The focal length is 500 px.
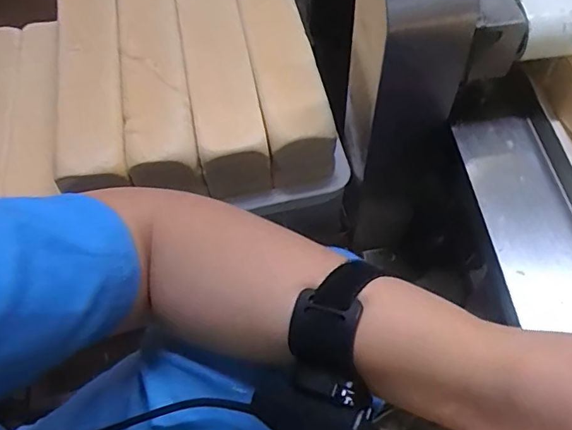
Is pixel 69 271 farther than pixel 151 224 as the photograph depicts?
No

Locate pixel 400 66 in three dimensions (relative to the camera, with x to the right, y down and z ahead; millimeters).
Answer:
(99, -129, 424)

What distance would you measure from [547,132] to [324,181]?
24.2 centimetres

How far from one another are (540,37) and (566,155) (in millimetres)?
111

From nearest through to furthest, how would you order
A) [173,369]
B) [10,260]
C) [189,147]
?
[10,260], [173,369], [189,147]

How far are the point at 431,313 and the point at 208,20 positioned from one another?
0.629 m

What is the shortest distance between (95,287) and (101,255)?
18 millimetres

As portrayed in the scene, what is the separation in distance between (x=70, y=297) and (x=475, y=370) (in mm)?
200

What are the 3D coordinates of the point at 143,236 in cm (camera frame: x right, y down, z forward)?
(-8.9, 1.3, 31.8)

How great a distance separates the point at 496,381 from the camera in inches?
8.21

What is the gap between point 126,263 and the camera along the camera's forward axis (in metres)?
0.298

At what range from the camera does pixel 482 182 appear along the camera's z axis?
0.444 meters

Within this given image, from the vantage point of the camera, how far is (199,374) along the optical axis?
0.337m

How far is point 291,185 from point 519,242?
10.45 inches

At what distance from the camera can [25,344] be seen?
0.822 feet

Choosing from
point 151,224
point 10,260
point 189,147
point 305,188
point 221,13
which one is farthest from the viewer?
point 221,13

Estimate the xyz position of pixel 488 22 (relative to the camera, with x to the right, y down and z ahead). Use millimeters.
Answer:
(171, -162, 407)

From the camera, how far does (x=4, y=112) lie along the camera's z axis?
2.638 feet

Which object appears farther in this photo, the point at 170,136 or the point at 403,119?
the point at 170,136

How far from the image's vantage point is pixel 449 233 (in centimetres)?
60.1

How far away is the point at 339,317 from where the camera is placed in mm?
249

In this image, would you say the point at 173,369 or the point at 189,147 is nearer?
the point at 173,369

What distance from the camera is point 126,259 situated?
0.983 ft
